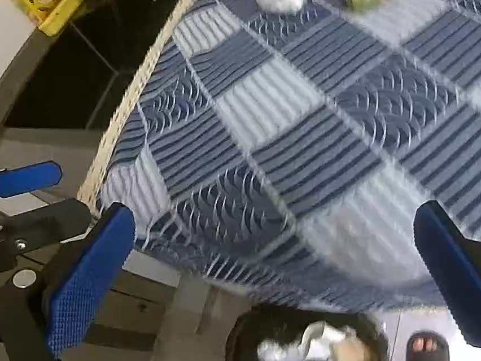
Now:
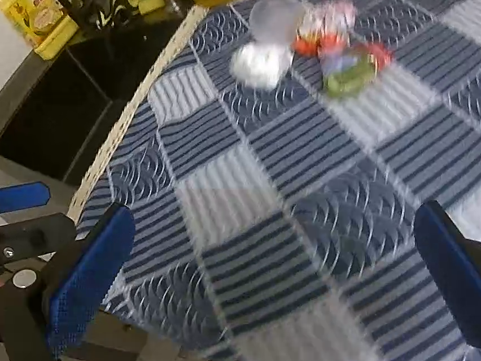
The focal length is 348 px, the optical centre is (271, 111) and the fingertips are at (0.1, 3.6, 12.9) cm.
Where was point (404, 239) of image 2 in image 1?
[442, 110]
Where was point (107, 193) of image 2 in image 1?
[140, 125]
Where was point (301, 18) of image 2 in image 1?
out of view
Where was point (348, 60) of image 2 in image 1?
out of view
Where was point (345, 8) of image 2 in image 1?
out of view
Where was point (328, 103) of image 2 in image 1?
[350, 17]
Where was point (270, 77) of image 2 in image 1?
out of view
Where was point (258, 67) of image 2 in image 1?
out of view
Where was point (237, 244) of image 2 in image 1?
[286, 138]
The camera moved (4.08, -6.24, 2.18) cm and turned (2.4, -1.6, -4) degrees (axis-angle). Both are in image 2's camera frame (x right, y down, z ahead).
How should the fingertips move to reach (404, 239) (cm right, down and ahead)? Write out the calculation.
Match in image 1: (442, 110)
Lens distortion: too large to triangulate
Estimated depth ≈ 19.3 cm
Right of the camera ≈ 8.2 cm
Down from the camera ≈ 7.9 cm
From the fingertips = (right, down, depth) − fingertips = (8.2, 7.9, 19.3) − (0.1, 3.6, 12.9) = (8.1, 4.3, 6.4) cm
Between the fingers? no
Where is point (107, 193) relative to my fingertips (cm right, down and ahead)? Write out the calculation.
Match in image 1: (140, 125)
Lens distortion: too large to triangulate
Estimated depth ≈ 31.4 cm
Right of the camera ≈ -16.4 cm
Down from the camera ≈ 8.2 cm
From the fingertips = (right, down, depth) − fingertips = (-16.4, 8.2, 31.4) − (0.1, 3.6, 12.9) = (-16.5, 4.6, 18.5) cm
Between the fingers? no
